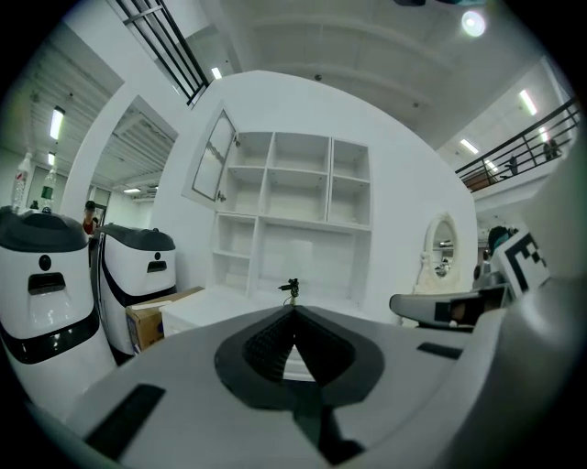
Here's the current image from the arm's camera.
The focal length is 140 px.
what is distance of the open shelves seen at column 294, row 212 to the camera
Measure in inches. About 41.4 in from the camera.
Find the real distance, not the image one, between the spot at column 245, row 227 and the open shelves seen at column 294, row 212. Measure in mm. 408 mm or so.
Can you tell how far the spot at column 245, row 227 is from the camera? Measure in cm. Approximately 105.9 cm.
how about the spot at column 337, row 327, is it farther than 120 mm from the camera no
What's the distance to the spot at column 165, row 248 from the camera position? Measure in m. Its depth is about 0.808 m.
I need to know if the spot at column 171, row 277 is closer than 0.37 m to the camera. no
